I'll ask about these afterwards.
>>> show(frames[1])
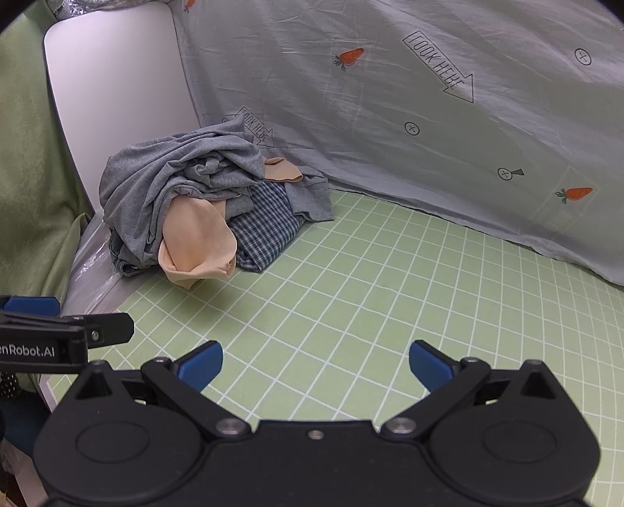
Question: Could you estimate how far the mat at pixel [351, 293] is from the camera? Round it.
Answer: 38 cm.

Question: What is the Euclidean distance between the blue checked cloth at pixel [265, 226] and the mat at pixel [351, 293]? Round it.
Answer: 17 cm.

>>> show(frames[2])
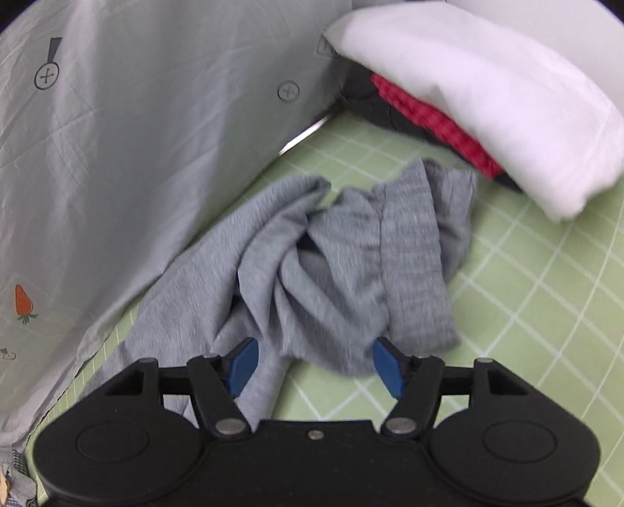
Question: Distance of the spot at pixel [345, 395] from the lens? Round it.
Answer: 19 cm.

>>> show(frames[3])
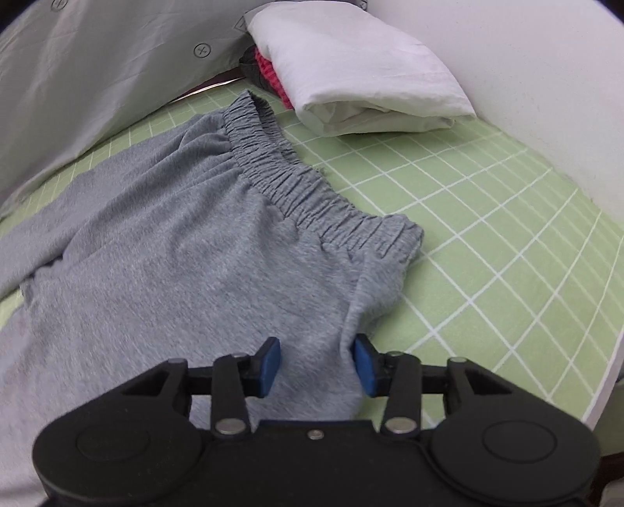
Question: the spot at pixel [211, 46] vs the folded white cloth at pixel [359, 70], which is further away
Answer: The spot at pixel [211, 46].

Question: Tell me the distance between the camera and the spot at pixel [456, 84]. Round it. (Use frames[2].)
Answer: 17 cm.

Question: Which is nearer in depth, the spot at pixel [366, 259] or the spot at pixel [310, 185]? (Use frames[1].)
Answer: The spot at pixel [366, 259].

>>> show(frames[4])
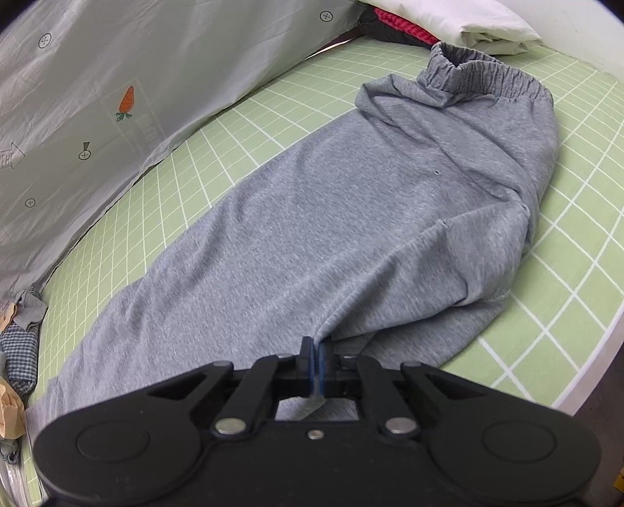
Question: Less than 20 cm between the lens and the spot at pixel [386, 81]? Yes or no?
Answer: No.

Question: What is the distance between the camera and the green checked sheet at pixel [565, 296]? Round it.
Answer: 14 cm.

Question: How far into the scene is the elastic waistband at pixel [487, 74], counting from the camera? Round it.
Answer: 21 cm.

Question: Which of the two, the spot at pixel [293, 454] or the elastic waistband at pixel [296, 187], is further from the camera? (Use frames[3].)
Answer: The elastic waistband at pixel [296, 187].

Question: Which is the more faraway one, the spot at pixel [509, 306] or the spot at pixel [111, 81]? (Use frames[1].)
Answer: The spot at pixel [111, 81].

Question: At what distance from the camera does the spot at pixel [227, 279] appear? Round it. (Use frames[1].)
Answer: 41 cm.

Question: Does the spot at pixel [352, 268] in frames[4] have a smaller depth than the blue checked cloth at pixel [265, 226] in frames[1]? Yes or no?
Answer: Yes.

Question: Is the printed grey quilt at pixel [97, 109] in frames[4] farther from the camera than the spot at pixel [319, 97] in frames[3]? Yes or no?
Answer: Yes.

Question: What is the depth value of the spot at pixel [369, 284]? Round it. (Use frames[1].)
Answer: 39 cm.

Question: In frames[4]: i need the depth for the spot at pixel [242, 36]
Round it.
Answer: 39 cm.

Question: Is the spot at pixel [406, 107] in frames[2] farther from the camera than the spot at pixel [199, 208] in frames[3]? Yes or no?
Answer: Yes.

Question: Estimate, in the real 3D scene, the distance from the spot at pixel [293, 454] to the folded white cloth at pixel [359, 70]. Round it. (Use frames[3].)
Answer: 28 cm.

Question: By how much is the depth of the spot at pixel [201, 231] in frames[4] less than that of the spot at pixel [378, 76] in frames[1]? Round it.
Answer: 14 cm.

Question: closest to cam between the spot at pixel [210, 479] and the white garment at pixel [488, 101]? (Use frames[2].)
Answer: The spot at pixel [210, 479].

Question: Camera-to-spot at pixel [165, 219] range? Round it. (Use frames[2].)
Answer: 30 cm.

